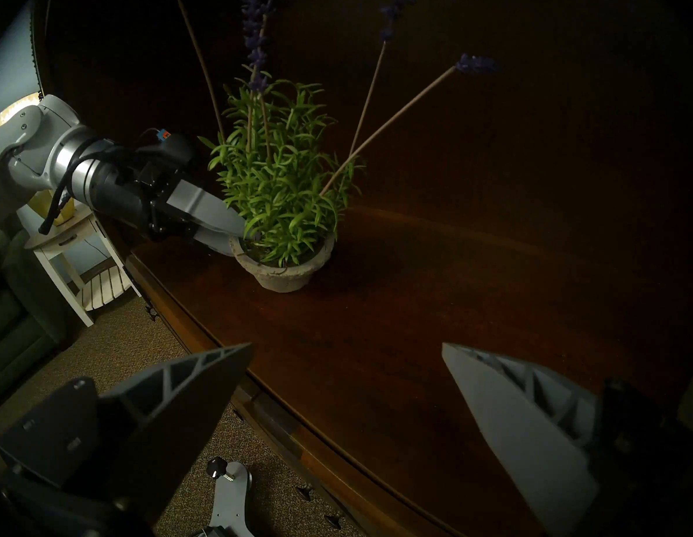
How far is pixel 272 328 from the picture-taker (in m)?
0.263

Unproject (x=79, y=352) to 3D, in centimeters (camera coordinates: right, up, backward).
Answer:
(-155.4, -48.4, -137.3)

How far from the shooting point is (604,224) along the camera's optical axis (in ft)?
0.775

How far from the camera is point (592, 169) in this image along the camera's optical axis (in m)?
0.223

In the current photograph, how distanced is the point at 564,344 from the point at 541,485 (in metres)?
0.190

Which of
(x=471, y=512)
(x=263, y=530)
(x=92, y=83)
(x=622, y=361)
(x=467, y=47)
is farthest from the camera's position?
(x=263, y=530)

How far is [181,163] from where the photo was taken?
11.25 inches

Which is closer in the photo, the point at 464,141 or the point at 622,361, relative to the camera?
the point at 622,361

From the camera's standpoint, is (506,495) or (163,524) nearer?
(506,495)

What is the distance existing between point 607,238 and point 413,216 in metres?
0.224

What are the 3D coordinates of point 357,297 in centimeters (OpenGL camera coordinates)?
(1.0, -2.8, -28.0)

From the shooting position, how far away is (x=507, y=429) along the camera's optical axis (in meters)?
0.070

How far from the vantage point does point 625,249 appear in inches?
9.09

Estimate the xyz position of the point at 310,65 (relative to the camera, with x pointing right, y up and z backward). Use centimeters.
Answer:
(-4.9, 27.5, -35.9)

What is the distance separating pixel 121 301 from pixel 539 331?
2.215 m

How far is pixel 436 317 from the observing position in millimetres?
243

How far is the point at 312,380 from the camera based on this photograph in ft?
0.701

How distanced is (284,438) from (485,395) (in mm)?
164

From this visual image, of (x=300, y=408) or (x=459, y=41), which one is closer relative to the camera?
(x=300, y=408)

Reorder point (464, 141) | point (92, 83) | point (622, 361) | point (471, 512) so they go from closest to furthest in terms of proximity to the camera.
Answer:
point (471, 512) → point (622, 361) → point (464, 141) → point (92, 83)

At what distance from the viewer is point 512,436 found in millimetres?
68

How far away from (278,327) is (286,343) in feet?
0.072

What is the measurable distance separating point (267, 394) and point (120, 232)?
43.7 cm
